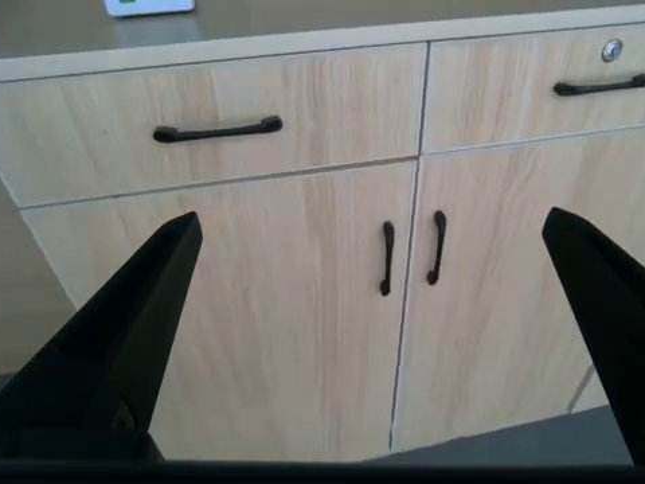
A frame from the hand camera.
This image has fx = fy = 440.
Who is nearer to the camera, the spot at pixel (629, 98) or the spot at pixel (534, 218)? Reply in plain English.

Between the spot at pixel (629, 98) and the spot at pixel (534, 218), the lens is nearest to the spot at pixel (629, 98).

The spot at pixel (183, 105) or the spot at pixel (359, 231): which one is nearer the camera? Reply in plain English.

From the camera's viewpoint, the closer of the spot at pixel (183, 105) and the spot at pixel (359, 231) is the spot at pixel (183, 105).

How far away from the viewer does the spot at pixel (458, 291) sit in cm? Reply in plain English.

The range from the camera to the spot at pixel (458, 291) is 76.6 centimetres.

